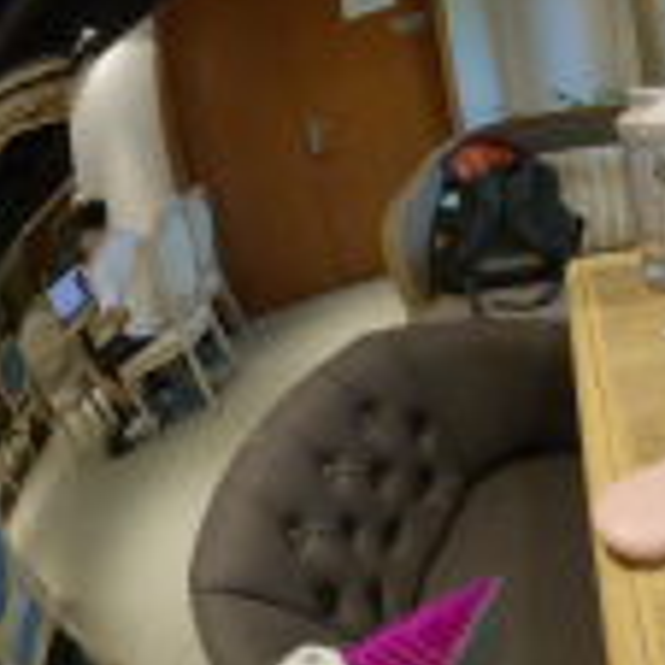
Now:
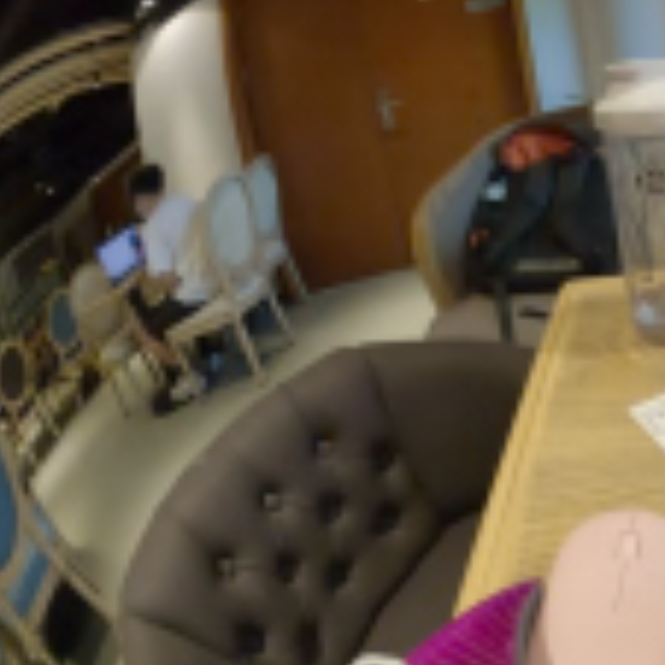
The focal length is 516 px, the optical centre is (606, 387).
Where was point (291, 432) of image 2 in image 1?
[339, 406]
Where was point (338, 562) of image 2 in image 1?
[391, 523]
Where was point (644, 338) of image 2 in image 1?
[654, 289]
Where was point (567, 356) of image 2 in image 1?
[600, 305]
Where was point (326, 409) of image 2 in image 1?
[367, 384]
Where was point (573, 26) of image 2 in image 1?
[493, 41]
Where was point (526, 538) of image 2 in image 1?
[628, 414]
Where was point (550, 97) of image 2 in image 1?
[474, 112]
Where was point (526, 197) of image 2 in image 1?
[482, 203]
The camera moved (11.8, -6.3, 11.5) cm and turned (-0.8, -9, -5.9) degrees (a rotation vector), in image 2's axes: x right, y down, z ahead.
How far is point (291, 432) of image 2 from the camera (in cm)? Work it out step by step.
In image 1: (339, 406)
Lens distortion: too large to triangulate
Depth ≈ 49.0 cm
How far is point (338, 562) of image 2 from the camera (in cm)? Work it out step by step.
In image 1: (391, 523)
Lens distortion: too large to triangulate
Depth ≈ 50.9 cm
